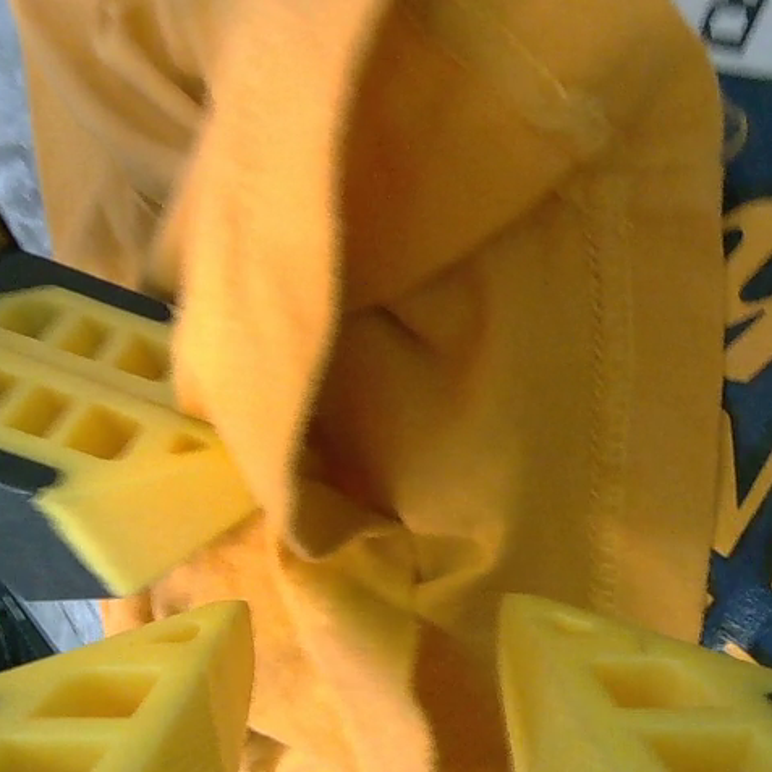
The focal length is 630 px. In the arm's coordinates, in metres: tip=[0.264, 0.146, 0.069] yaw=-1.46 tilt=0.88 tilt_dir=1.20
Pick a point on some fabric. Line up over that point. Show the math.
Fabric: at (426, 222)
Spot straight below the gripper: (555, 549)
Error right in the picture ≈ 0.001 m
Error up in the picture ≈ 0.060 m
Picture right, in the arm's axes = (cos(yaw), sin(yaw)) = (cos(-1.46), sin(-1.46)) = (0.111, -0.994)
Picture up, in the arm's axes = (-sin(yaw), cos(yaw)) = (0.994, 0.111)
Move = error right · picture right + error up · picture up = 0.001 · (0.111, -0.994) + 0.060 · (0.994, 0.111) = (0.060, 0.006) m
Target = tip + move = (0.264, 0.146) + (0.060, 0.006) = (0.324, 0.152) m
Length of the move = √(0.060² + 0.006²) = 0.060 m
Lined up before moving (within 0.02 m)? 0.060 ≥ 0.02, so no
